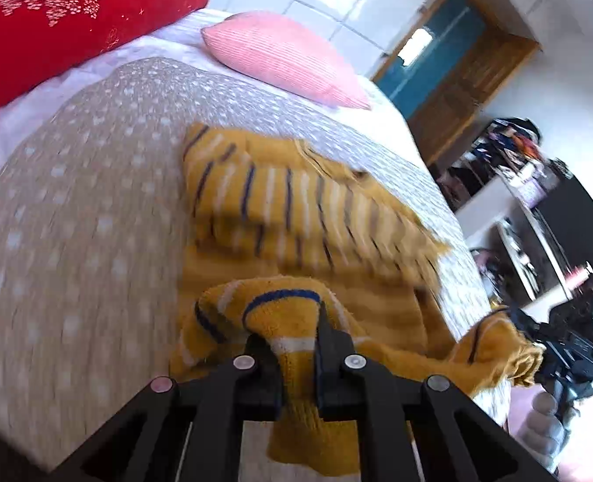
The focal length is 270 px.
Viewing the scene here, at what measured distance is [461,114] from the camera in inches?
85.97

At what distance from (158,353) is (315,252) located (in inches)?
6.82

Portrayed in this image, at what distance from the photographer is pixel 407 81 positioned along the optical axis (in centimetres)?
275.4

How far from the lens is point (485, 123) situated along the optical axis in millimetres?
2003

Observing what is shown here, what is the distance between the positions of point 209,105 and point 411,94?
3439mm

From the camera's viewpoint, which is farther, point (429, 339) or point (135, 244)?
point (429, 339)

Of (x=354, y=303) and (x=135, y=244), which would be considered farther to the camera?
(x=354, y=303)

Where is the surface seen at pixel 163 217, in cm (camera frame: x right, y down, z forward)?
(-12.7, -2.2, 23.5)

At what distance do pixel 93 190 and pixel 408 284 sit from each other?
36.5cm

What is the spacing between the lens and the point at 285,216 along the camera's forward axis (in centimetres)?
26.1

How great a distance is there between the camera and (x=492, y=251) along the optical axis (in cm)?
162.5

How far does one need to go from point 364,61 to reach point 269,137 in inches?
82.61

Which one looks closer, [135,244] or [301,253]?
[135,244]

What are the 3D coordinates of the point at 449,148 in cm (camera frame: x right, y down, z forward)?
(158.0, -95.4, 235.3)

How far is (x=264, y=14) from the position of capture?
45.6 centimetres

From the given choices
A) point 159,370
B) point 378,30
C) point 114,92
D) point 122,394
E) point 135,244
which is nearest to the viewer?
point 122,394

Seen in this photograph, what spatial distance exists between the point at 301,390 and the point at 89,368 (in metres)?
0.153

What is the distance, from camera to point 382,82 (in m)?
2.778

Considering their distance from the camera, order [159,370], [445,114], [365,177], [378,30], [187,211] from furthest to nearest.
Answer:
[445,114] > [378,30] > [365,177] > [187,211] > [159,370]

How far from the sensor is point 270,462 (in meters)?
0.154

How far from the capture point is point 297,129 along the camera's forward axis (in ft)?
1.579

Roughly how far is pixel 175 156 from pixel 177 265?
14.4 centimetres

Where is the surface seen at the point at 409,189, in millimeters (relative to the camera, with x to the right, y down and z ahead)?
(263, -120, 583)
